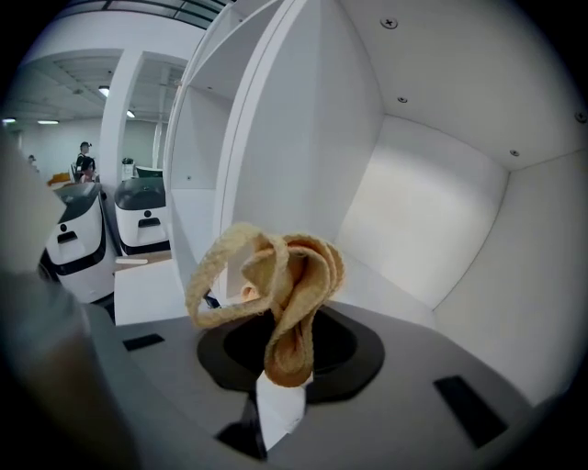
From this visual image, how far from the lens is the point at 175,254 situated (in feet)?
1.441

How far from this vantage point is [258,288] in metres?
0.086

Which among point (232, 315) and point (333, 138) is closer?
point (232, 315)

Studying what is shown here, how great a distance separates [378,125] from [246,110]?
23.5cm

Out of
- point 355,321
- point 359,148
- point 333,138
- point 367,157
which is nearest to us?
point 355,321

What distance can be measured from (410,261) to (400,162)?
0.176 meters

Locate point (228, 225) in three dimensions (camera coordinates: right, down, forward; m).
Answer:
(-0.044, -0.004, 0.089)

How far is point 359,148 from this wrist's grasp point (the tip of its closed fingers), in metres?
0.212

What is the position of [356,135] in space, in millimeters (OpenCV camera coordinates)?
(79, -121, 147)

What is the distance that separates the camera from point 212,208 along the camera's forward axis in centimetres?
32.0

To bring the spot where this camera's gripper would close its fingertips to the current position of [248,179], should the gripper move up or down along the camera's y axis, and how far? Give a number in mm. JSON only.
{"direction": "up", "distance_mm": 85}

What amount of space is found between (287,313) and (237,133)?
0.116 meters

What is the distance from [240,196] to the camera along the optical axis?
3.29 inches

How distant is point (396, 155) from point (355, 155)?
0.100 m

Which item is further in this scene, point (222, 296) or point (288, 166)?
point (222, 296)

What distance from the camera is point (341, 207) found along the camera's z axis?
0.230 m

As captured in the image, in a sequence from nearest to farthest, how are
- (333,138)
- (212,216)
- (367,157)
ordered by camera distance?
(333,138) → (367,157) → (212,216)

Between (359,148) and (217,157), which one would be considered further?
(217,157)

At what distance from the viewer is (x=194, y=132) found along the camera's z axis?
0.299 m

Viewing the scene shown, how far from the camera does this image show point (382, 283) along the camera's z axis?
22.6cm

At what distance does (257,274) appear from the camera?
8.5 cm

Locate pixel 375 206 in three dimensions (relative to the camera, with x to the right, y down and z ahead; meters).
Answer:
(0.152, -0.046, 0.235)

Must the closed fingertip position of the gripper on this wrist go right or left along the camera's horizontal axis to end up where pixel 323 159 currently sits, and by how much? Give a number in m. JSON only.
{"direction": "right", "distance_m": 0.037}

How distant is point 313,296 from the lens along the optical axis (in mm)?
83

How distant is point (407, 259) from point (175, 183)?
2.007 feet

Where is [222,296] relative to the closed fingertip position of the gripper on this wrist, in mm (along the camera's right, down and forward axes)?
(-65, 14, 18)

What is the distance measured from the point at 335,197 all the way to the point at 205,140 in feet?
1.385
